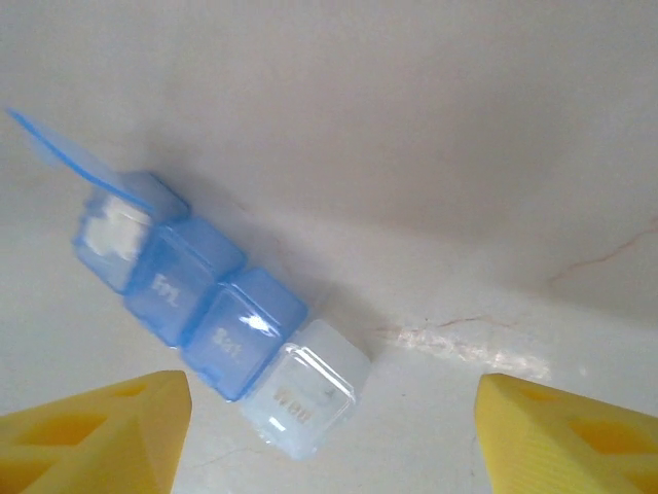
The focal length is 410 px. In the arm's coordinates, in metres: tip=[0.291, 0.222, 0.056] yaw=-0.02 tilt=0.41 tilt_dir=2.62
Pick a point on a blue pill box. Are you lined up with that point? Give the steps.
Blue pill box: pixel (254, 313)
Spot straight below the gripper: (378, 316)
Gap right in the image ≈ -0.034 m
Gap up in the image ≈ 0.003 m
Image right, in the arm's axes = (cos(yaw), sin(yaw)) = (cos(-0.02), sin(-0.02)) = (1.000, -0.020)
Image up, in the arm's axes = (-sin(yaw), cos(yaw)) = (0.020, 1.000)
Move = gap right · image right + gap up · image up = -0.034 · (1.000, -0.020) + 0.003 · (0.020, 1.000) = (-0.034, 0.004) m
Goal = tip + move = (0.291, 0.222) + (-0.034, 0.004) = (0.257, 0.226) m
Distance to move = √((-0.034)² + 0.004²) = 0.034 m
Lined up (within 0.02 m)? 0.034 ≥ 0.02, so no
